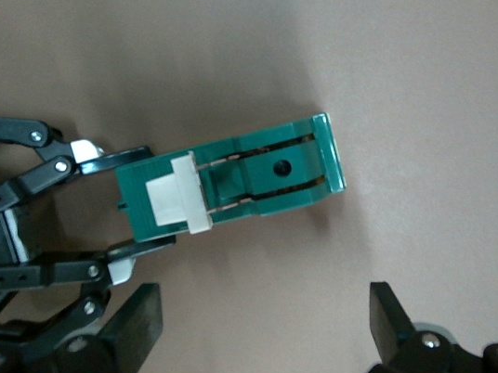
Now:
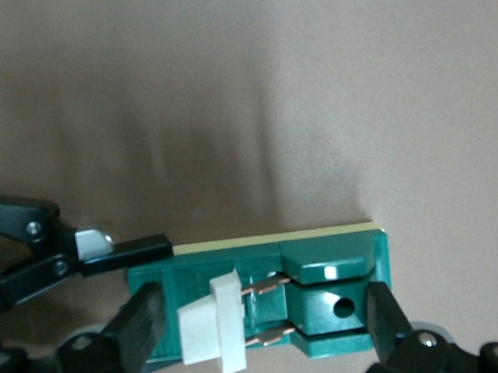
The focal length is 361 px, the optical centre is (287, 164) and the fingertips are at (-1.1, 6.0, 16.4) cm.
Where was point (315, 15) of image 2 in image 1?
out of view
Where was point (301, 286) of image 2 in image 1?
[247, 156]
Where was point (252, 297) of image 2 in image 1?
[212, 176]
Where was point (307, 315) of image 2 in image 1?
[253, 177]
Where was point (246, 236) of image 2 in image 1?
[215, 140]
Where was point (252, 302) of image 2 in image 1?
[213, 180]
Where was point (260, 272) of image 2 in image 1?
[217, 156]
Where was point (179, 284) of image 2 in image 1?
[155, 173]
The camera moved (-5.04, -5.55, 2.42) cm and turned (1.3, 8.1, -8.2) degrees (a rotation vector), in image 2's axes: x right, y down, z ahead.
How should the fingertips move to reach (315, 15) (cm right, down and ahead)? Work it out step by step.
Match in image 1: out of view, so can't triangulate
Depth by eye ≈ 18.3 cm
Right of the camera = (x − centre x) × depth / focal length = (315 − 287) × 18.3 / 361 = 1.4 cm
Down from the camera = (y − centre y) × depth / focal length = (15 − 164) × 18.3 / 361 = -7.6 cm
From the fingertips = (right, down, depth) − fingertips = (1.4, -7.6, 18.3) − (-1.1, 6.0, 16.4) = (2.5, -13.6, 1.9) cm
Is that point where the fingertips would close? no
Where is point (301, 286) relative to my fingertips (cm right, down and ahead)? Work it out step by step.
Match in image 1: (247, 156)
Lens distortion: small
Corrected for the turn = (247, 156) rotated by (-1.3, -8.1, 8.2) degrees = (195, 155)
Shift in y = 155 − 286 = -131 px
Pixels from centre = 155 − 164 = -9 px
Depth = (focal length × move down − pixels from centre × move ahead) / shift = (361 × (-5.55) − (-9) × 2.42) / (-131) = (-2003.55 − (-21.78)) / (-131) = -1981.77 / (-131) = 15.1 cm
Right of the camera = (x − centre x) × depth / focal length = (301 − 287) × 15.1 / 361 = 0.6 cm
Down from the camera = (y − centre y) × depth / focal length = (286 − 164) × 15.1 / 361 = 5.1 cm
From the fingertips = (right, down, depth) − fingertips = (0.6, 5.1, 15.1) − (-1.1, 6.0, 16.4) = (1.7, -0.9, -1.3) cm
Is that point where the fingertips would close? yes
